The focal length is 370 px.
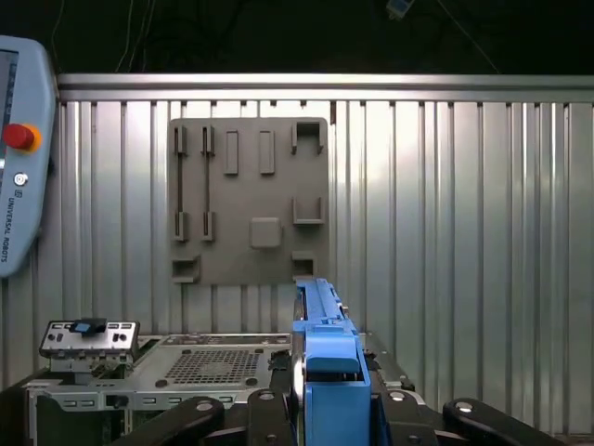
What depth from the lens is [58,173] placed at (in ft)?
1.572

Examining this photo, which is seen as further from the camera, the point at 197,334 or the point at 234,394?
the point at 197,334

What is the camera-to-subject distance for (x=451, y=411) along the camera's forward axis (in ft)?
0.340

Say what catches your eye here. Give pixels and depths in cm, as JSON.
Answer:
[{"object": "disk", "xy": [325, 357], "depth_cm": 11.8}, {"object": "pale teach pendant", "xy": [19, 158], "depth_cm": 44.2}]

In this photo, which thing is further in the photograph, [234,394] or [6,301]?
[6,301]

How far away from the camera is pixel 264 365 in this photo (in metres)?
0.371

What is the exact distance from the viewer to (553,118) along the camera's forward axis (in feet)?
1.622

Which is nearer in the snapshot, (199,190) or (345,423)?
(345,423)

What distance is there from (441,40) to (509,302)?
3.798 ft

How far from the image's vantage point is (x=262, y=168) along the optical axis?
1.543ft

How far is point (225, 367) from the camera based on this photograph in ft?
1.204

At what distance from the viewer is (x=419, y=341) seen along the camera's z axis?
49.0 centimetres

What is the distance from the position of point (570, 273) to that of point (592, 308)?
0.186 feet

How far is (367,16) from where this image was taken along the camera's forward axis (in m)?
1.309

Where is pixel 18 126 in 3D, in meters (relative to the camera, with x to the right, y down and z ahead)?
(-0.326, -0.117, 0.424)

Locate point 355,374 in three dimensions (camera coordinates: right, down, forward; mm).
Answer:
(19, 48, 120)

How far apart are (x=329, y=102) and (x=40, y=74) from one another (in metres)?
0.360

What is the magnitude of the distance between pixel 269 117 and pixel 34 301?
396 millimetres
